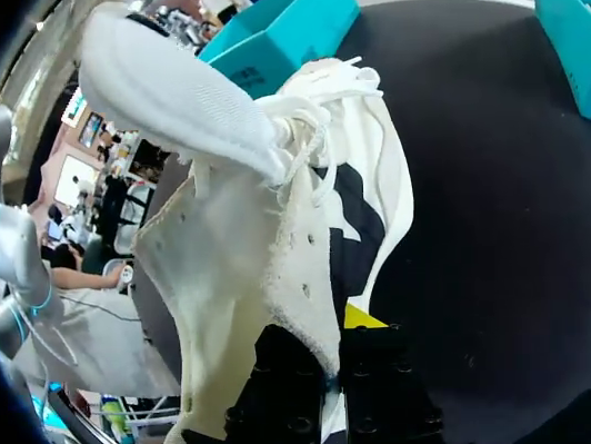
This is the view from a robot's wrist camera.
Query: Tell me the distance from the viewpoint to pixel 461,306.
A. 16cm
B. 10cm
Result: A. 16cm
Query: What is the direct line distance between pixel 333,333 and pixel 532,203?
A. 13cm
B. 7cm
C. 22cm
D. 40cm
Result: C. 22cm
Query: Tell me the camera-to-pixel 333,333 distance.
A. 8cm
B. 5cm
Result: A. 8cm
